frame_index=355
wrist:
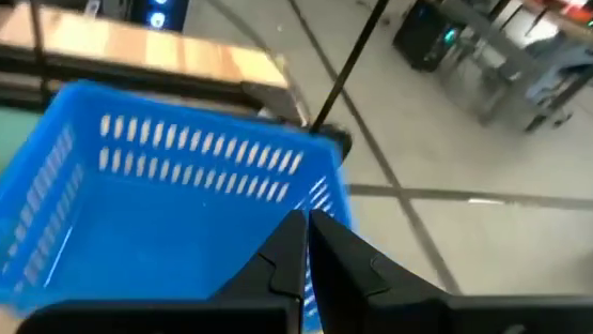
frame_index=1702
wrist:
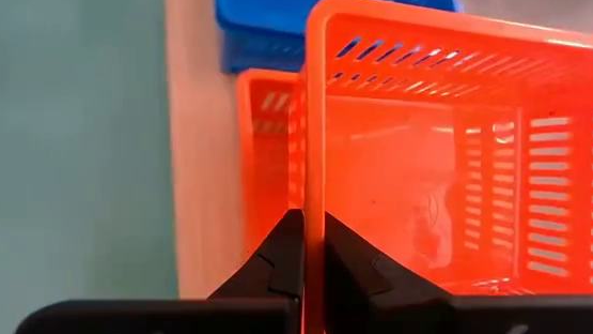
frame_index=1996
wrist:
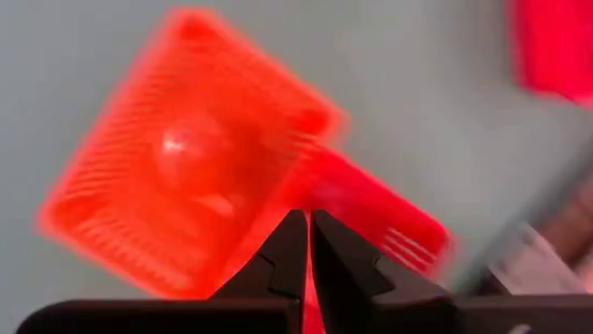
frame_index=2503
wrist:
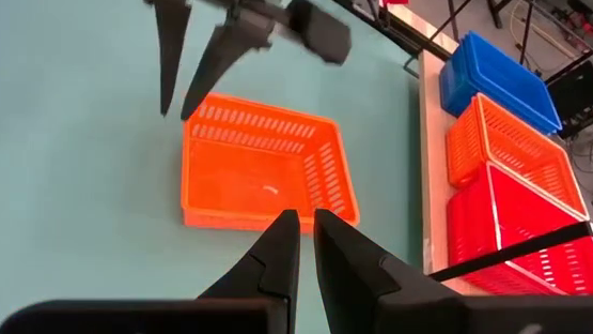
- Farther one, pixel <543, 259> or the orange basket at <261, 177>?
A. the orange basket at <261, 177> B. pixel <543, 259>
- B
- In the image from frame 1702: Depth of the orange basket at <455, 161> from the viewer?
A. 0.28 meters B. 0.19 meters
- B
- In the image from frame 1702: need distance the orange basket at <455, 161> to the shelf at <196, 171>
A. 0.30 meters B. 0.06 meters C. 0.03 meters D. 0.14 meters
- D
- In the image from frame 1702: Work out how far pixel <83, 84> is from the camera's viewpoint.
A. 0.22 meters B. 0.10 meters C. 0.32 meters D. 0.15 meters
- A
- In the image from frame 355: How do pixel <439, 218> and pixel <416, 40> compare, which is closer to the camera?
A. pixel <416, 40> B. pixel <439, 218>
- B
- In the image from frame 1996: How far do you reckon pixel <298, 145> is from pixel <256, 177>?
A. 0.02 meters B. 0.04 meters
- B
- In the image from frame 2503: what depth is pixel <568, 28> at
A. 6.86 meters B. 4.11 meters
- B
